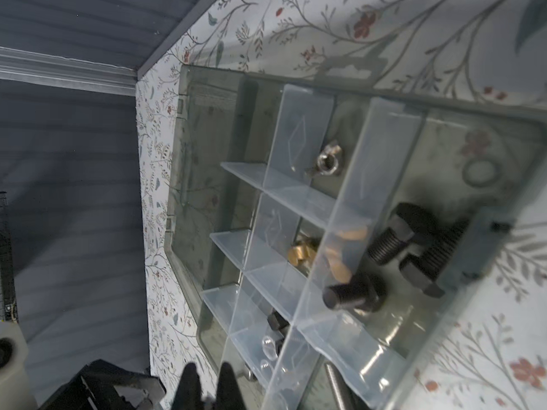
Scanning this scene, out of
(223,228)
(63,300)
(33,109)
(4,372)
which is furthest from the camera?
(63,300)

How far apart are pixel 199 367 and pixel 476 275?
0.43m

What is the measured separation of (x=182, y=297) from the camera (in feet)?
1.61

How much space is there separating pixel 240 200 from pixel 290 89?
13.0 cm

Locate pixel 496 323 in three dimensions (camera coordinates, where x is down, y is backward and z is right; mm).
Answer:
(61, -183, 117)

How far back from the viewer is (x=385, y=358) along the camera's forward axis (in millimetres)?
209

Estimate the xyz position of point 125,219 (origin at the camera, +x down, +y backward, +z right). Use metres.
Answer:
(0.034, -0.671, -0.383)

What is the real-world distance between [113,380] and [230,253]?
0.467ft

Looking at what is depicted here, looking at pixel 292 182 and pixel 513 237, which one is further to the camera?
pixel 292 182

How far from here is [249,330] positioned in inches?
11.28

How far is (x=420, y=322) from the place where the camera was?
206mm

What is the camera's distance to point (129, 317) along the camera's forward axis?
691 mm

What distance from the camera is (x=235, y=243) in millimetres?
288

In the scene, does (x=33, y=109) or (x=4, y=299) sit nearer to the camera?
(x=4, y=299)

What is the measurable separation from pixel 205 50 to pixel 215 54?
2.7 cm

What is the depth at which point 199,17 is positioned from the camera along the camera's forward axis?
1.291 feet

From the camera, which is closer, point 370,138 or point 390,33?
point 370,138

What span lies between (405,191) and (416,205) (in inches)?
0.52

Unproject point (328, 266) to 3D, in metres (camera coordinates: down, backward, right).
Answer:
(0.039, -0.201, 0.034)

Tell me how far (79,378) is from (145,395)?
6.5cm

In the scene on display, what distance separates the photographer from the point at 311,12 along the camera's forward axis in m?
0.26

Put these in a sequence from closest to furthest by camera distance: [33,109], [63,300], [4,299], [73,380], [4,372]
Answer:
[4,372]
[73,380]
[4,299]
[33,109]
[63,300]

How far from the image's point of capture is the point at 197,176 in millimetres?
417
